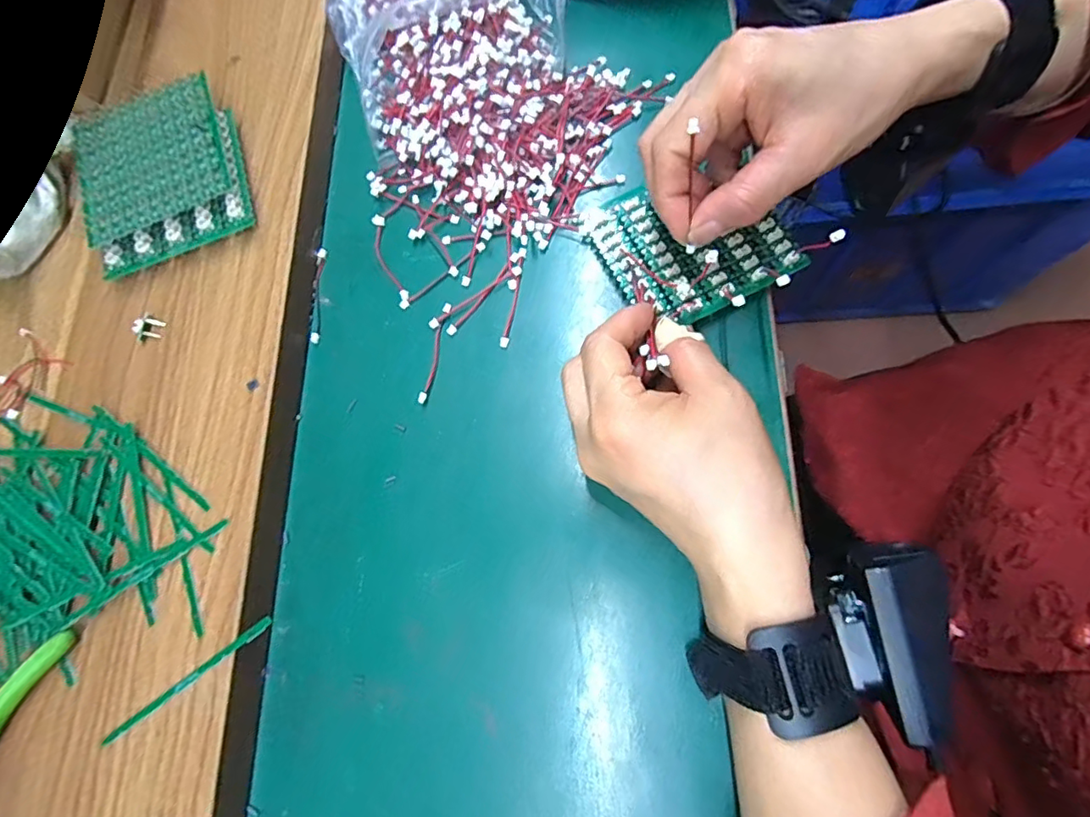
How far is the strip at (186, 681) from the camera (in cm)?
24.2
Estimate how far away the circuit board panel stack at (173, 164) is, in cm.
30.3
